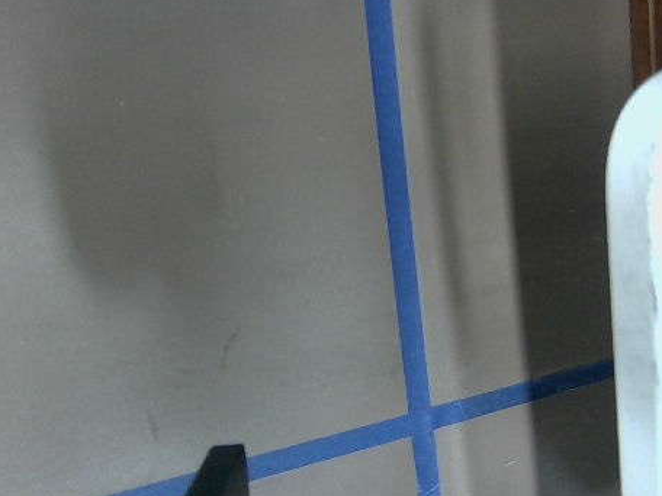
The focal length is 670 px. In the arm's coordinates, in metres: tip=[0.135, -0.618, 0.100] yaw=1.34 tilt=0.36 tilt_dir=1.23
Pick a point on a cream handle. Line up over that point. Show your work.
Cream handle: pixel (651, 298)
Going straight down, the gripper lands at: (334, 328)
Offset right in the picture ≈ 0.024 m
Offset up in the picture ≈ 0.046 m
Picture right, in the arm's axes = (cos(yaw), sin(yaw)) = (cos(1.34), sin(1.34)) = (0.229, 0.973)
Picture up, in the arm's axes = (-sin(yaw), cos(yaw)) = (-0.973, 0.229)
Move = offset right * picture right + offset up * picture up = 0.024 * (0.229, 0.973) + 0.046 * (-0.973, 0.229) = (-0.039, 0.034) m
Target = tip + move = (0.135, -0.618) + (-0.039, 0.034) = (0.096, -0.584) m
Distance to move = sqrt((-0.039)^2 + 0.034^2) = 0.052 m
Already lined up (within 0.02 m)? 0.052 >= 0.02, so no
